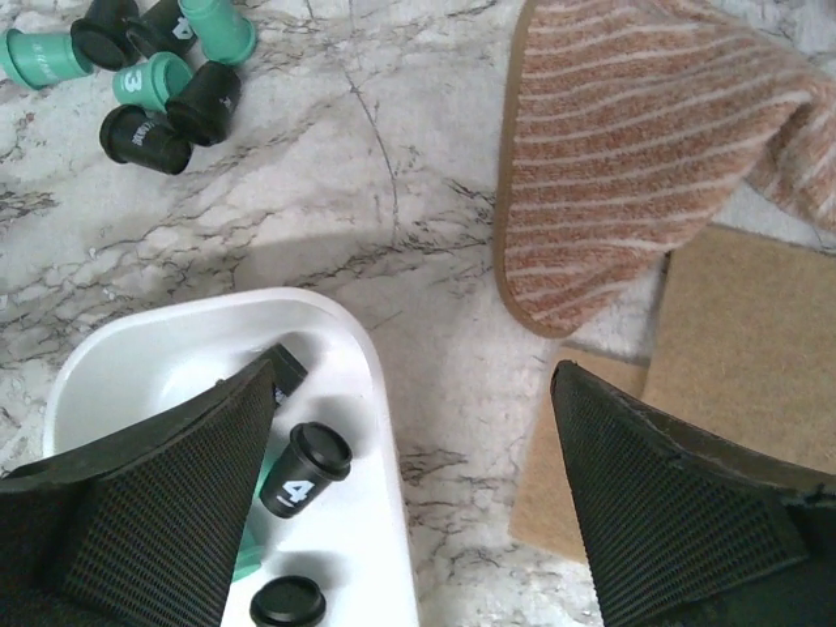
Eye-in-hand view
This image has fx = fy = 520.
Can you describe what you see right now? Two dark ribbed gripper fingers reach over a marbled surface with a white tub holding black and green cup-shaped pieces, more such pieces outside it, a striped brown cloth and flat brown boards.
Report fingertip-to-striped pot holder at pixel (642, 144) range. 17.9 centimeters
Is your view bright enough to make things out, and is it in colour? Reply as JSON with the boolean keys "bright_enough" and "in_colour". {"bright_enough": true, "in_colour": true}
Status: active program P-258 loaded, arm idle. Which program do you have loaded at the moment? The loaded program is P-258.
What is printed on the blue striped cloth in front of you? The striped cloth is reddish-brown and pale, not blue, and I see no printing on it.
